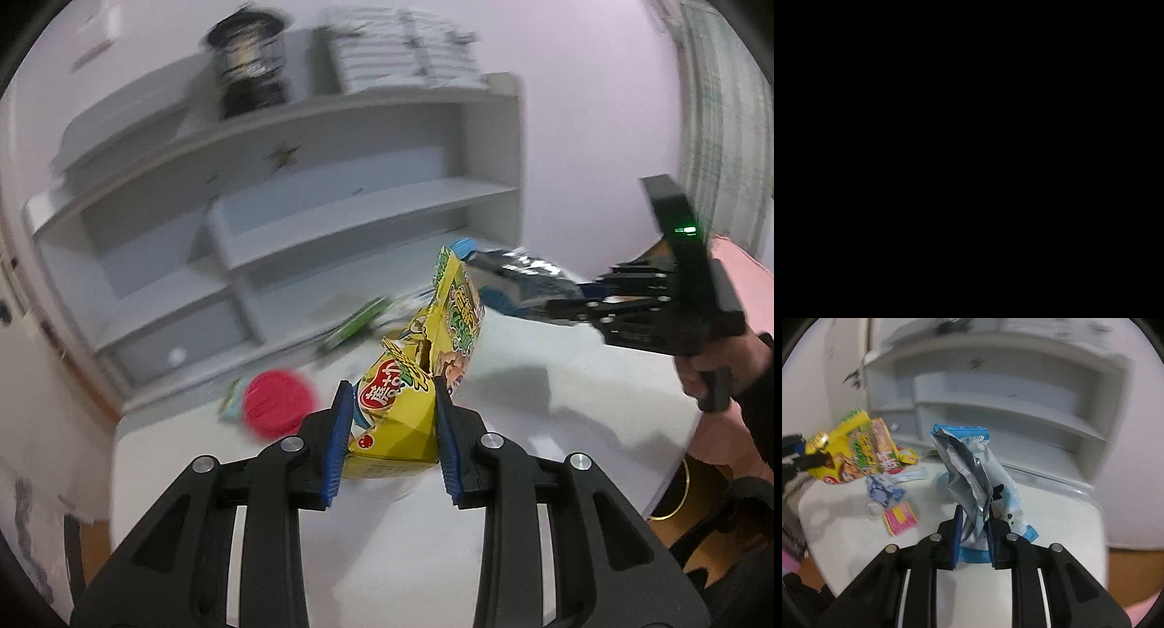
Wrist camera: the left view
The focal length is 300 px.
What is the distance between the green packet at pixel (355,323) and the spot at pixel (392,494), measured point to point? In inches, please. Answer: 7.9 inches
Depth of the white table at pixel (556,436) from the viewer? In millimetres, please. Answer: 233 millimetres
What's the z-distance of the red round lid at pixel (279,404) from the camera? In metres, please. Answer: 0.279 metres
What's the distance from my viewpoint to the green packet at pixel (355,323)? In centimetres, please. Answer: 35.7 centimetres
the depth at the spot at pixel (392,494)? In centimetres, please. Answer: 21.6 centimetres
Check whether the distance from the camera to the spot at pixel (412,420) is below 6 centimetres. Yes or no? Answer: No
